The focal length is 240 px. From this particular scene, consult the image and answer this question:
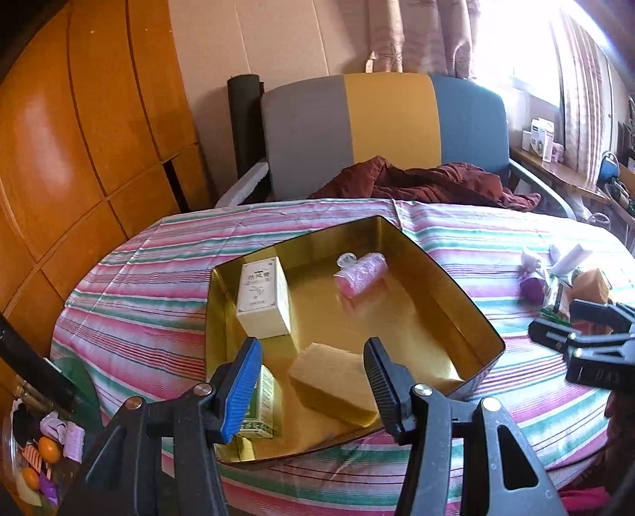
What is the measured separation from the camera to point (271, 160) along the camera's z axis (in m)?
0.990

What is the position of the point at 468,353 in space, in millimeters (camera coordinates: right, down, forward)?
(175, 85, 224)

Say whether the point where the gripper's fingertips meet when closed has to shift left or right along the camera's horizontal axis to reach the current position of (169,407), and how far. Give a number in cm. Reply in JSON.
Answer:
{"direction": "left", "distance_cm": 5.0}

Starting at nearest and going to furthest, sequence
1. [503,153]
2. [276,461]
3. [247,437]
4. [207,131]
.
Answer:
[276,461]
[247,437]
[503,153]
[207,131]

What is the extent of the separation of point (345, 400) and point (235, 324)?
200 mm

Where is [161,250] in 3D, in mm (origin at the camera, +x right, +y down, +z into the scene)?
(-385, -69, 538)

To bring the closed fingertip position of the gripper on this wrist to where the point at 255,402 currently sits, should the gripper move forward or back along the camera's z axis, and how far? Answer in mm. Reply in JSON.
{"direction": "forward", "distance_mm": 67}

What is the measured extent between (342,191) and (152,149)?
931 millimetres

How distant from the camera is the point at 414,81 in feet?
2.282

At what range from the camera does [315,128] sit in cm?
88.1

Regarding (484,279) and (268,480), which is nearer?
(268,480)

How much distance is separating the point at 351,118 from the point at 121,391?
109.5cm

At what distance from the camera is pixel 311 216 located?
0.502 meters

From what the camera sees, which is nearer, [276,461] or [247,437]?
[276,461]

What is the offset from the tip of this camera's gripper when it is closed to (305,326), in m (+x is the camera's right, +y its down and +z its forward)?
(-0.007, 0.026, 0.169)

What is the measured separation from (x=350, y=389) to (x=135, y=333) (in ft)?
1.228

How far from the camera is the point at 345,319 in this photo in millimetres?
297

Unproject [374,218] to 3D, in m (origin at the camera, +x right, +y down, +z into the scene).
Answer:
(0.097, -0.093, 0.364)

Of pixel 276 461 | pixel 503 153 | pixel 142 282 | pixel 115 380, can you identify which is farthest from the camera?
pixel 503 153

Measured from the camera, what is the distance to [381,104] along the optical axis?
0.776 meters

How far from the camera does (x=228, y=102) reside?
1040 millimetres

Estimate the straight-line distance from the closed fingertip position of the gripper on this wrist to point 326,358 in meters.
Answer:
0.074

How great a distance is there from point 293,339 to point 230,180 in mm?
1354

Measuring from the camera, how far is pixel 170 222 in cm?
65.4

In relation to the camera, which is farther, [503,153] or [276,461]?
[503,153]

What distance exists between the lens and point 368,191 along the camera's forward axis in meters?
0.602

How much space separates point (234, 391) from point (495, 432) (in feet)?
0.293
